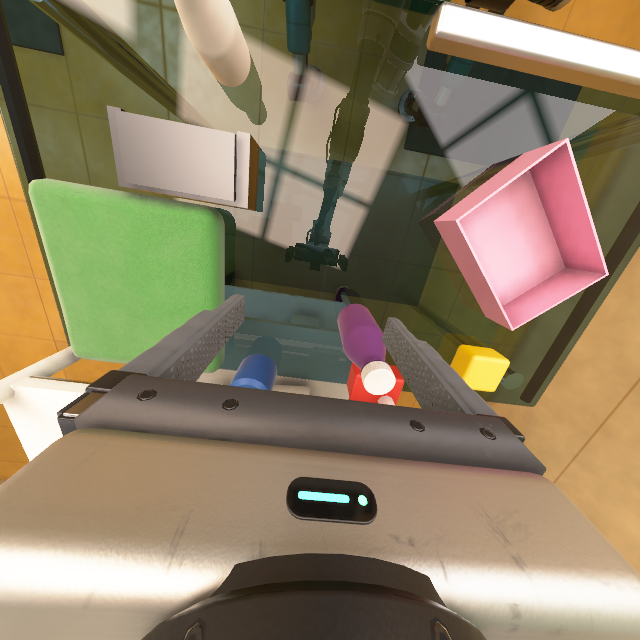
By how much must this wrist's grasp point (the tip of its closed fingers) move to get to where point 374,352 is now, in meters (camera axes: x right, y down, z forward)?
(0.068, 0.040, 0.059)

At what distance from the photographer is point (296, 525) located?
1.68 inches

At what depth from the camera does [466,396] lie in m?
0.110

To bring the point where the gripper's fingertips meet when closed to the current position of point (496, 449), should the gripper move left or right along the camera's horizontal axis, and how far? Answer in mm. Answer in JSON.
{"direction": "right", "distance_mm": 57}

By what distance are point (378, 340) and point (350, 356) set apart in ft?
0.136

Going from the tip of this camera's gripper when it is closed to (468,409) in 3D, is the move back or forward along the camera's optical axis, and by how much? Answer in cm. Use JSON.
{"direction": "back", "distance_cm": 10.6}

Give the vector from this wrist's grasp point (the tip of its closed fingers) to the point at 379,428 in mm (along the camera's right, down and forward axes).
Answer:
(21, 34, -139)

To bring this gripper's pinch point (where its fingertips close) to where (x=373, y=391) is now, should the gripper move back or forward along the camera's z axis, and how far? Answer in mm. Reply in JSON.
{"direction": "forward", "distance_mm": 36}

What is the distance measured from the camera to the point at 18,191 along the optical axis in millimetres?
948

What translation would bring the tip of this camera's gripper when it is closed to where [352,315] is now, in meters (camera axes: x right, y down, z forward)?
(0.053, -0.006, 0.137)

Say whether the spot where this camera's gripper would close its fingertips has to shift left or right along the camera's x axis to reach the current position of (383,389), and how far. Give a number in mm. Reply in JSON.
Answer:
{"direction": "right", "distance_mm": 71}

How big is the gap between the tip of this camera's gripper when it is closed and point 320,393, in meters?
0.562

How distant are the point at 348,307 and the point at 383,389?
16.9 cm

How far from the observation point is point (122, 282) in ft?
1.070

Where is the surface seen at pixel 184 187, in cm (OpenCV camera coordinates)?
(-16.6, -16.3, 27.9)

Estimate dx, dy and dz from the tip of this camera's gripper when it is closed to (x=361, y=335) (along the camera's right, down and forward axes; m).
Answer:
(0.057, 0.021, 0.083)

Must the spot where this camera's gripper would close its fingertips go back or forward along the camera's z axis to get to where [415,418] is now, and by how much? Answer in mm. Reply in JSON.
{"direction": "back", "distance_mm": 133}

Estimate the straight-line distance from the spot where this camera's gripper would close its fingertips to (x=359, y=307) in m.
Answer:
0.179

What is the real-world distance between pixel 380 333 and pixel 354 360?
0.052 metres

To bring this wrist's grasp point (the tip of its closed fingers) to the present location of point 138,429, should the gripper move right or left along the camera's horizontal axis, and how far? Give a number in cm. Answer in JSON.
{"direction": "left", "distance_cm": 4.3}
